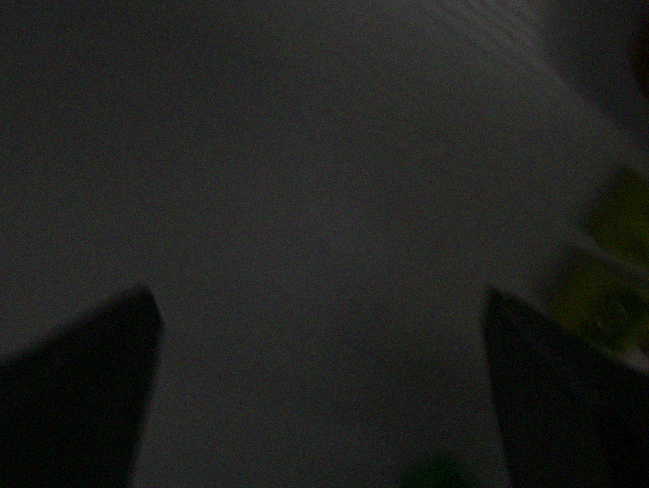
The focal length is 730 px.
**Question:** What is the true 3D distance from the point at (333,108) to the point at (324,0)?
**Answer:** Close to 3.7 centimetres.

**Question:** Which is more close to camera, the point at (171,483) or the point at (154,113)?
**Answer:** It looks like the point at (154,113) is nearer.

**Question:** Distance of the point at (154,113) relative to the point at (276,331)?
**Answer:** Estimated: 10.2 centimetres.

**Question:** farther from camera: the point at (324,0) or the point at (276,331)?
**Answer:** The point at (276,331) is the farther one.

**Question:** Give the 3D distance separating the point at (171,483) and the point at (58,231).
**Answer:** About 13.4 centimetres apart.

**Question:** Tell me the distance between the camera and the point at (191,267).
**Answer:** 27.2 centimetres from the camera.

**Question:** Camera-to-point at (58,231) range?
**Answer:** It's 25.5 centimetres away.

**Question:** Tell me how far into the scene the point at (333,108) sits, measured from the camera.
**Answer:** It's about 25.0 centimetres away.

